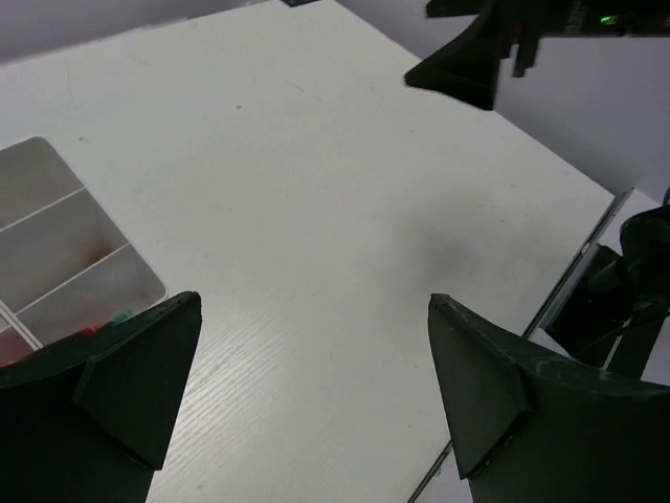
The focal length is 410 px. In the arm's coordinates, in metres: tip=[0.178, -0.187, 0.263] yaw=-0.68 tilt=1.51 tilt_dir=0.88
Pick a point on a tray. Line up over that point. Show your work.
Tray: at (63, 252)
Spot straight below the gripper: (250, 444)
Offset right in the image ≈ -0.180 m
Offset up in the image ≈ 0.131 m
Image right, in the arm's axes = (cos(yaw), sin(yaw)) = (cos(-0.68), sin(-0.68)) = (0.778, -0.629)
Image up, in the arm's axes = (-sin(yaw), cos(yaw)) = (0.629, 0.778)
Move = offset right × image right + offset up × image up = -0.180 × (0.778, -0.629) + 0.131 × (0.629, 0.778) = (-0.058, 0.215) m
New position = tip + move = (0.178, -0.187) + (-0.058, 0.215) = (0.120, 0.028) m
Length of the move = √((-0.058)² + 0.215²) = 0.223 m
Already lined up (within 0.02 m)? 0.223 ≥ 0.02, so no
